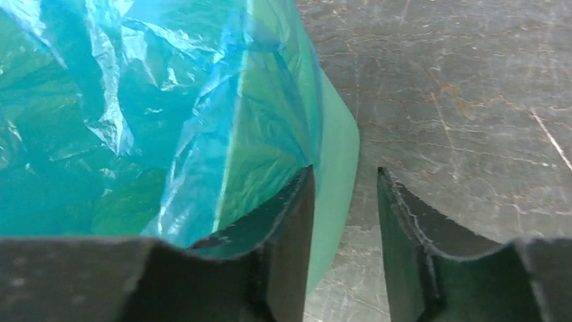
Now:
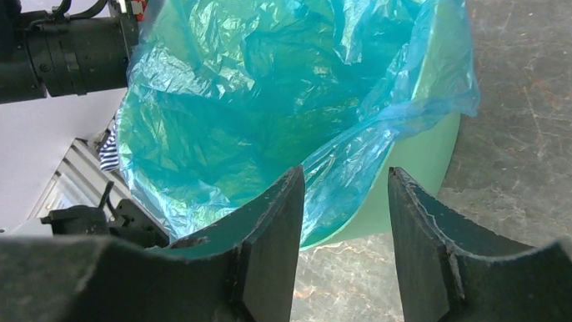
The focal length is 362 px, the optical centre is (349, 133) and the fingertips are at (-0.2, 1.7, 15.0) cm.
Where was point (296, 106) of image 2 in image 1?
[107, 181]
